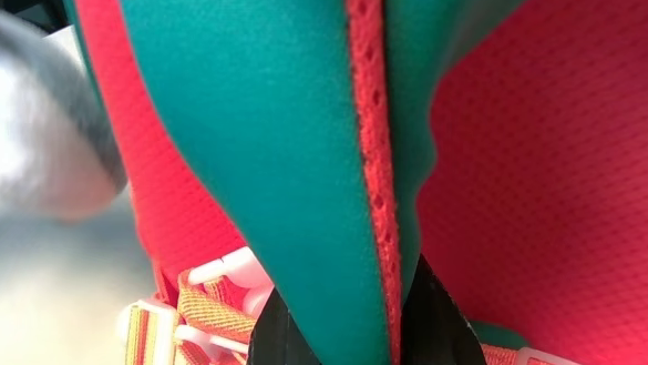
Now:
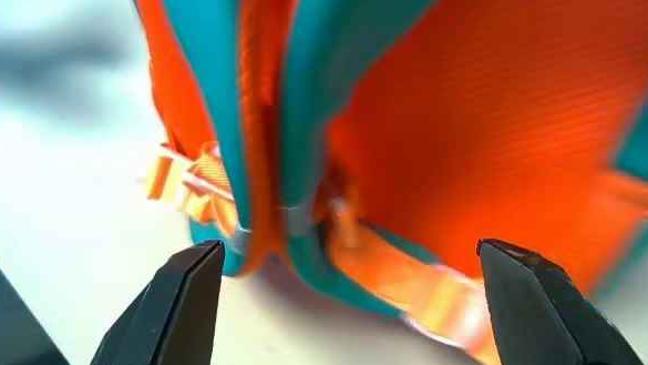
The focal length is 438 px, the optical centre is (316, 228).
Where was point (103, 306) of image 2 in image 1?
out of view
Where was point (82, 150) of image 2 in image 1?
[90, 304]
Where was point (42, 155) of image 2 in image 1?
[42, 317]
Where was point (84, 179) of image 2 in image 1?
[94, 341]
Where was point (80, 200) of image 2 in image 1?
out of view
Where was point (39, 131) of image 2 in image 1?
[39, 287]
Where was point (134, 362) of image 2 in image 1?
on the gripper
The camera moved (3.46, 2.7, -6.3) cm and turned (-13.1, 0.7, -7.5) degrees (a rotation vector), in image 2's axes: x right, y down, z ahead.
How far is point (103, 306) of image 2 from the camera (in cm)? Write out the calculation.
Match in image 1: out of view, so can't triangulate
Estimated depth: about 27.3 cm
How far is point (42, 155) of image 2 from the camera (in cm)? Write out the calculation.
Match in image 1: (42, 317)
Lens distortion: small
Corrected for the turn = (42, 317) rotated by (13.1, -0.7, 7.5) degrees = (35, 180)
Parallax in y = 180 - 155 = 25 px
Pixels from centre = 180 - 228 = -48 px
Depth = (focal length * move down - pixels from centre * move ahead) / parallax = (438 * 2.7 - (-48) * (-6.3)) / 25 = (1182.6 - 302.4) / 25 = 880.2 / 25 = 35.2 cm
